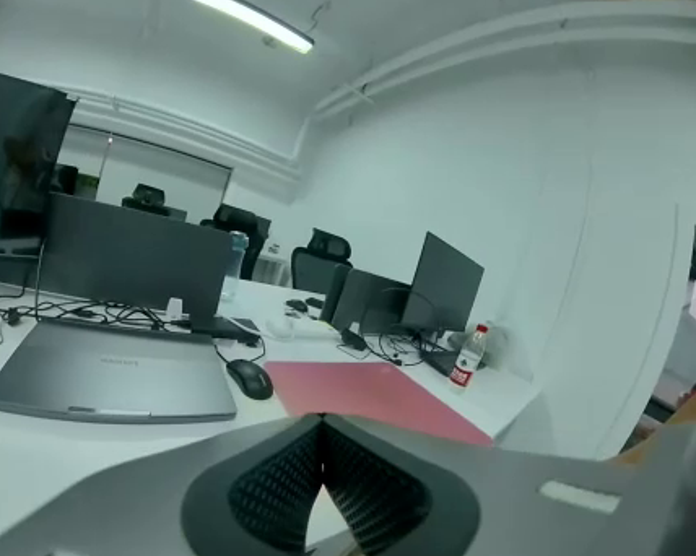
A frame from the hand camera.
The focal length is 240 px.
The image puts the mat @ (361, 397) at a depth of 0.52 meters.
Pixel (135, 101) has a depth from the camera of 1.80 meters.
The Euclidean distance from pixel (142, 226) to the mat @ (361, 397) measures 0.65 meters.
